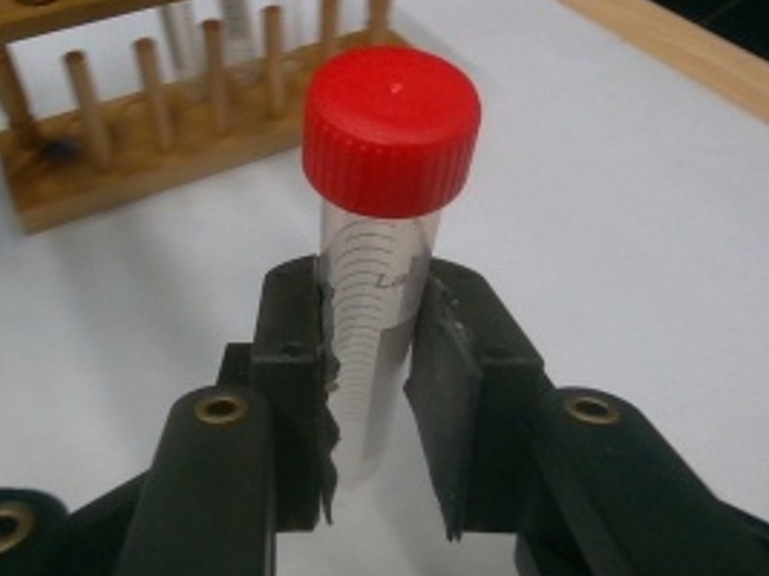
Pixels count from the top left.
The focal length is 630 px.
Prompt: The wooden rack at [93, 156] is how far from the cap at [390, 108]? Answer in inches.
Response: Roughly 10.3 in.

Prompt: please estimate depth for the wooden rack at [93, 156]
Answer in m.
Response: Roughly 0.296 m.

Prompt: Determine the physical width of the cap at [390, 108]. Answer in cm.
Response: Roughly 1.7 cm.

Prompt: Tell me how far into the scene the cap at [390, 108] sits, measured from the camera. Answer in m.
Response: Roughly 0.063 m.

